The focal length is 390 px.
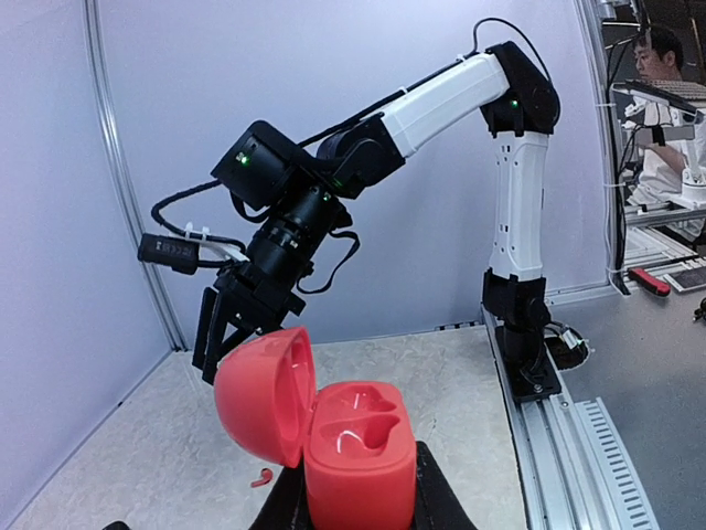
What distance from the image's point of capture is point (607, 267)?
68.9 cm

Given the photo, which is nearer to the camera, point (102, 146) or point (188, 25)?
point (188, 25)

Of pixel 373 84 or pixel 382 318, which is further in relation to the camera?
pixel 382 318

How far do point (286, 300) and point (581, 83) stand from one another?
2.148ft

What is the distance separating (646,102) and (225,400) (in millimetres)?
825

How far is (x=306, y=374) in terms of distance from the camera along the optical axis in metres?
0.09

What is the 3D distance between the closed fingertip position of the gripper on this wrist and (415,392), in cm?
48.7

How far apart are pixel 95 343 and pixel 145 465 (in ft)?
1.04

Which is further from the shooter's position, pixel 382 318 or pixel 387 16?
pixel 382 318

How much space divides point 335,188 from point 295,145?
0.183 ft

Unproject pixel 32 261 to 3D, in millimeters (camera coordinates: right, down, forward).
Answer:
(-585, -9, 540)

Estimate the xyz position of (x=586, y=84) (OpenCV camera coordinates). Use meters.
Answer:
(0.430, -0.336, 0.580)

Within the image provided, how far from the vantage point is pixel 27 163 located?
0.53 metres

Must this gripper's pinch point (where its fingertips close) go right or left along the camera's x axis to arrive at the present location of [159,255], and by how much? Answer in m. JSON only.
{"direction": "left", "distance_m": 0.163}

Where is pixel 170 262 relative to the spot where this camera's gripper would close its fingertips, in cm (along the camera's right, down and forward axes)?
(-15.5, -5.4, 20.7)

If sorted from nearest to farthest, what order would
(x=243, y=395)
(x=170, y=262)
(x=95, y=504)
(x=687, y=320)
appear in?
(x=243, y=395) < (x=170, y=262) < (x=95, y=504) < (x=687, y=320)

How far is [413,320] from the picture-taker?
801 millimetres

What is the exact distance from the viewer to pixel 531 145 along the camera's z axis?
43.1cm

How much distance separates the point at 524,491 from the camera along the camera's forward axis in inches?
13.25

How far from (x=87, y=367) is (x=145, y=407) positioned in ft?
0.49

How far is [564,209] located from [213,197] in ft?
2.33

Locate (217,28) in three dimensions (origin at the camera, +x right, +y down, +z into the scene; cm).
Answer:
(-27.5, -47.8, 65.2)

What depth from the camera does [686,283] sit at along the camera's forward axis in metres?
0.59

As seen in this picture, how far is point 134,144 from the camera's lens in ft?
2.51

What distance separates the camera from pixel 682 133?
0.56 meters

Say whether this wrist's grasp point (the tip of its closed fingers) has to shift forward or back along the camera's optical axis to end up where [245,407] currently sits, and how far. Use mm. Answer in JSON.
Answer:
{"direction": "back", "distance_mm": 24}

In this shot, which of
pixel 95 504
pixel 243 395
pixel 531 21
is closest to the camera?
pixel 243 395
